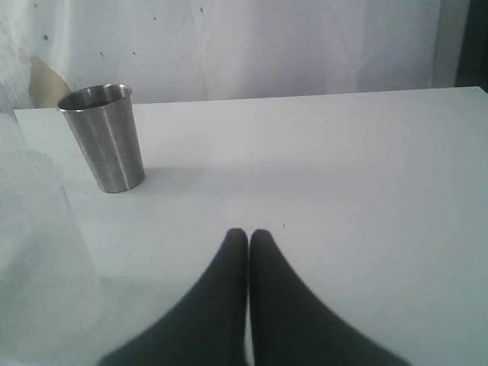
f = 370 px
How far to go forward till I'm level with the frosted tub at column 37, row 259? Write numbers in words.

One hundred eighteen millimetres.

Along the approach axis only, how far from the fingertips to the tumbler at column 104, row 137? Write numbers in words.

Two hundred eighty-one millimetres.

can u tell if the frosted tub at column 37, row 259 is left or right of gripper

Left.

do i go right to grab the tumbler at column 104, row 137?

Nope.

